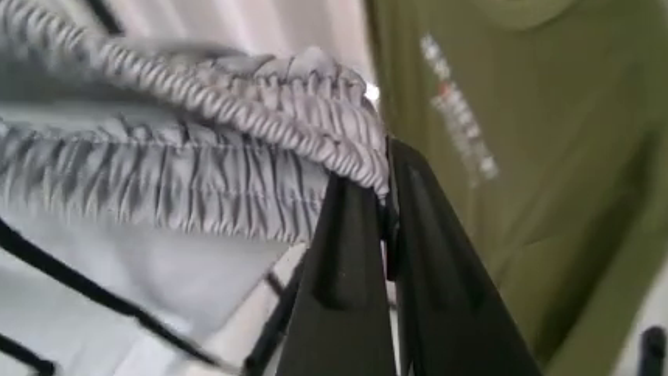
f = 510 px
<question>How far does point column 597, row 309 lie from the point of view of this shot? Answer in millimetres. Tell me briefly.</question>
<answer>Looks like 254 mm.</answer>
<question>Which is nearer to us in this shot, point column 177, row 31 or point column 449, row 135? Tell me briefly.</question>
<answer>Point column 449, row 135, it seems.</answer>
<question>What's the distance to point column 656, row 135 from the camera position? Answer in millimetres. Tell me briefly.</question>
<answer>The camera is 168 mm from point column 656, row 135.</answer>
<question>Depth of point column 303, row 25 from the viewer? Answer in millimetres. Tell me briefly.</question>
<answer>Point column 303, row 25 sits about 1341 mm away.</answer>
